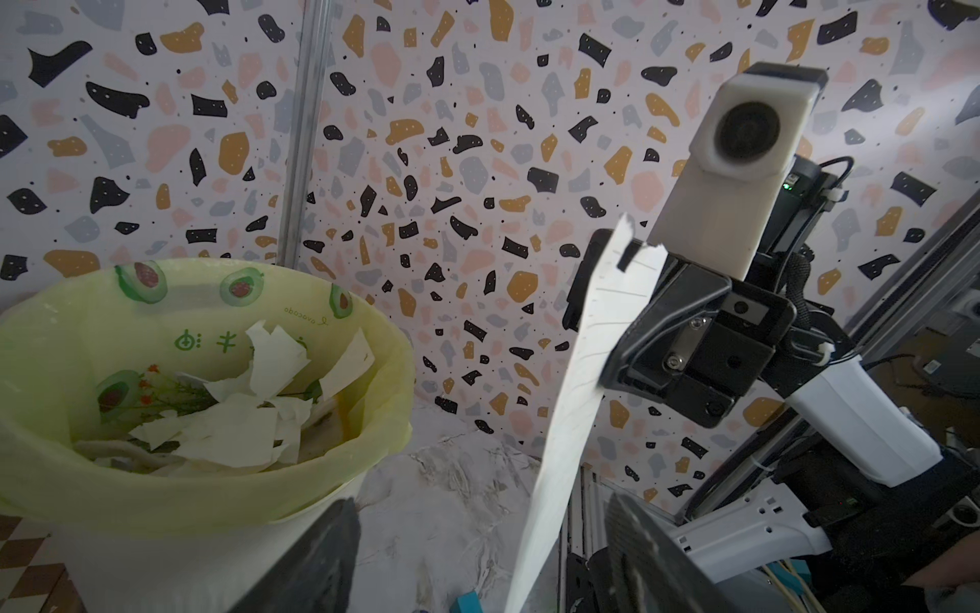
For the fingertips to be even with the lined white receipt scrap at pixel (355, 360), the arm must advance 24.9 centimeters.
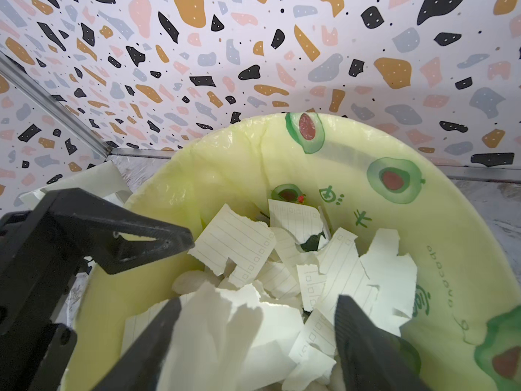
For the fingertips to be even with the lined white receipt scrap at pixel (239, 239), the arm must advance 13.5 centimeters.
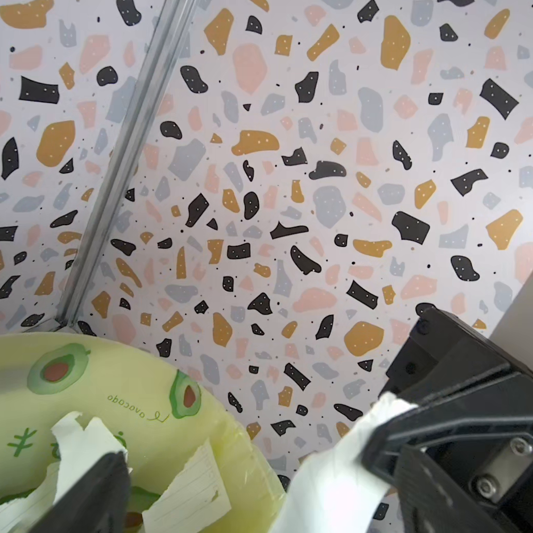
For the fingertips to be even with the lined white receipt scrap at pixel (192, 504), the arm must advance 9.6 centimeters.
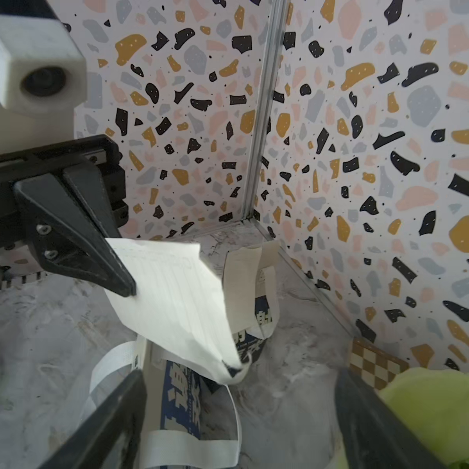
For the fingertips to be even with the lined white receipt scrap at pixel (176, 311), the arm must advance 3.4 centimeters.
